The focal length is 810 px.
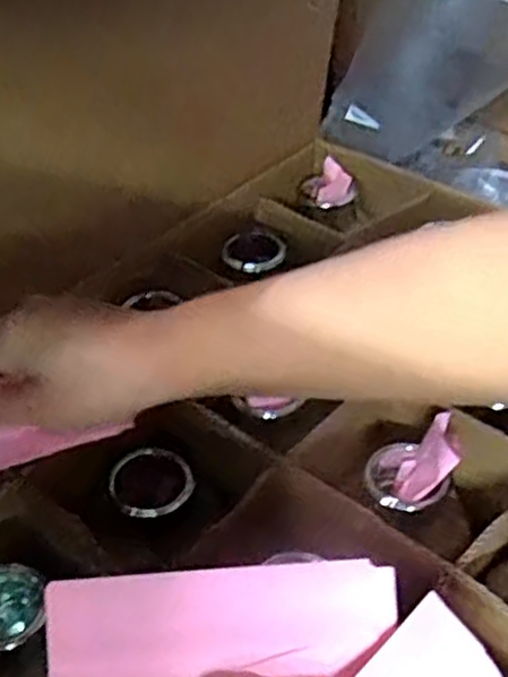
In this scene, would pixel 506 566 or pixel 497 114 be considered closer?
pixel 506 566

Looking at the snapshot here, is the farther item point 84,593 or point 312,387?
point 312,387

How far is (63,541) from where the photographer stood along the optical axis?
47.7 cm

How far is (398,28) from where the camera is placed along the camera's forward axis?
2.198 ft

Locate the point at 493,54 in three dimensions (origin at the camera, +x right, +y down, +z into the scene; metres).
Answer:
(0.183, -0.215, 0.647)

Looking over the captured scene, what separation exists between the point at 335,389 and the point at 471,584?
14.4 cm

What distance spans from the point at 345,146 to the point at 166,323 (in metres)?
0.467

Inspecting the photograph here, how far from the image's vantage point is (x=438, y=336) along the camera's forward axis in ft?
1.083

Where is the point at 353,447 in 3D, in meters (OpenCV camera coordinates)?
(0.065, 0.072, 0.530)

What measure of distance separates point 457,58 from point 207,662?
0.528m

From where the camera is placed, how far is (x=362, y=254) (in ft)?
1.149

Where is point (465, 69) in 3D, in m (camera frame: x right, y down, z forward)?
(0.167, -0.211, 0.670)

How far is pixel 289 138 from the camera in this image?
75.5 cm

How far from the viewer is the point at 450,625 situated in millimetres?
325

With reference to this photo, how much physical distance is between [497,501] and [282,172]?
391 millimetres

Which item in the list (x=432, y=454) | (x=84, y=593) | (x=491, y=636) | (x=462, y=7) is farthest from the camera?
(x=462, y=7)

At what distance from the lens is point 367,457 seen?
1.731 feet

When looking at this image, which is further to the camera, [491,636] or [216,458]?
[216,458]

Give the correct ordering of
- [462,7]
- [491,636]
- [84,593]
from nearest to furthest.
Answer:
[84,593], [491,636], [462,7]

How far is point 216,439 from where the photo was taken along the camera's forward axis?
50.1cm

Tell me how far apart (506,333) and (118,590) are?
183mm

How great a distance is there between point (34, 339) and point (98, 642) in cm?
14.5

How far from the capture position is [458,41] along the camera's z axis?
65.3cm
